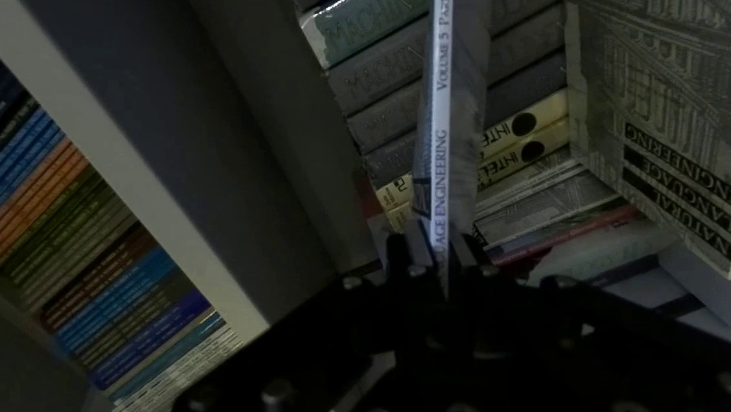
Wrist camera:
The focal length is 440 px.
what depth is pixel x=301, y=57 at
roughly 0.493 m

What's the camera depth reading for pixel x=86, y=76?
roughly 0.196 m

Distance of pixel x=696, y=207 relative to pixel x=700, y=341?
roughly 0.254 m

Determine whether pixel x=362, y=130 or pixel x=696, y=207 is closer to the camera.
pixel x=696, y=207

